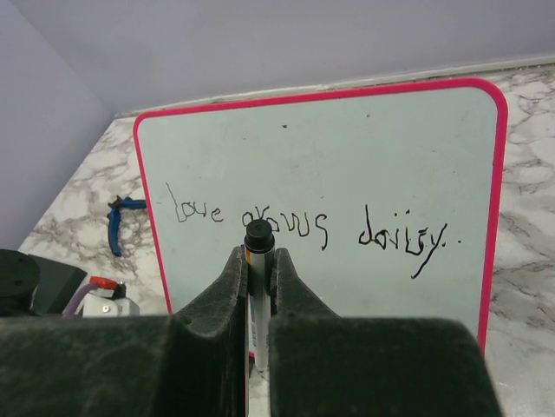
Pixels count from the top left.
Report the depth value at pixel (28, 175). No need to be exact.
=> approx. 77 centimeters
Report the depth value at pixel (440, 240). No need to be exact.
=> approx. 26 centimeters
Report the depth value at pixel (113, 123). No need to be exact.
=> approx. 91 centimeters
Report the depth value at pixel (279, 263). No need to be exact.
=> approx. 12 centimeters
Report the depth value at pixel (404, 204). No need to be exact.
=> approx. 26 centimeters
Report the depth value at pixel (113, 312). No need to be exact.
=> approx. 32 centimeters
